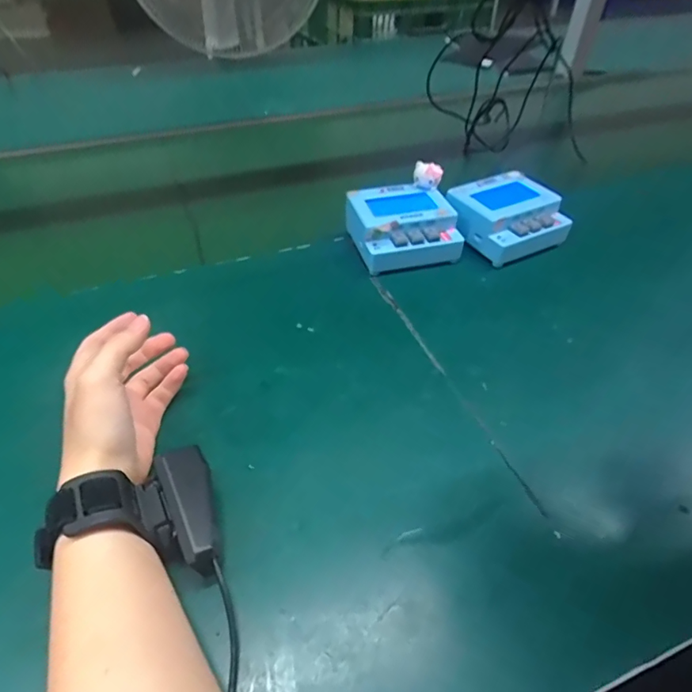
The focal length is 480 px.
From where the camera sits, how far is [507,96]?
97.5 centimetres

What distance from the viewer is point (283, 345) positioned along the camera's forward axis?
16.72 inches

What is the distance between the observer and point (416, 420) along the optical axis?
37.2cm

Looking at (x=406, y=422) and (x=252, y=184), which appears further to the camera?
(x=252, y=184)

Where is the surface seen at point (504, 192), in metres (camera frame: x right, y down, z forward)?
(0.178, -0.172, 0.533)

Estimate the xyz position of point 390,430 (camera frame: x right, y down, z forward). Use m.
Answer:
(0.034, 0.065, 0.367)

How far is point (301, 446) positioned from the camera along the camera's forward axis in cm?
35.3

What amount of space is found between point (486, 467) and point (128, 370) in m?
0.279

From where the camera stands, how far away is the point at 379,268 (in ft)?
1.592

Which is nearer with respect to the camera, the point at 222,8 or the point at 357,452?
the point at 357,452

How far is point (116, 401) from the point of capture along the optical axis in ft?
0.929

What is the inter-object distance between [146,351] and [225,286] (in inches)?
5.24

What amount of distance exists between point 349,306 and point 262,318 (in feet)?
0.275

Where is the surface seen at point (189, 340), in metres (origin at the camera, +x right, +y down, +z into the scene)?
(-0.142, -0.005, 0.432)

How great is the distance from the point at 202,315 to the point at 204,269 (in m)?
0.074

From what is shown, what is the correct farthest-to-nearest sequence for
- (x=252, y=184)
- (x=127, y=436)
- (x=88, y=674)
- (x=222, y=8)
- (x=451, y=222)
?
(x=222, y=8), (x=252, y=184), (x=451, y=222), (x=127, y=436), (x=88, y=674)

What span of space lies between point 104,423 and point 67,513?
0.169ft

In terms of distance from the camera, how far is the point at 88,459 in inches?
10.43

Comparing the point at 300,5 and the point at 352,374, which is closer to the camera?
the point at 352,374

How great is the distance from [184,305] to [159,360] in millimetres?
104

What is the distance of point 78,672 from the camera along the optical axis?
19.8 cm

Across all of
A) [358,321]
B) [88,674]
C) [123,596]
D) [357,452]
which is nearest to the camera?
[88,674]

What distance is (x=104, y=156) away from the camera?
0.863 metres
